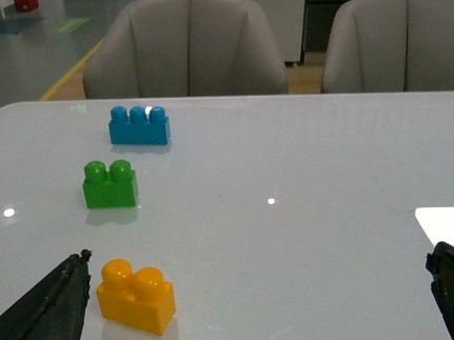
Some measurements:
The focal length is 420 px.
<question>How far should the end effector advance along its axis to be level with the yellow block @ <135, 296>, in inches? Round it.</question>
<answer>7 inches forward.</answer>
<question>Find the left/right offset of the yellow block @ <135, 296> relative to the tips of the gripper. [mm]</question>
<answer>Best guess: 75 millimeters to the left.</answer>
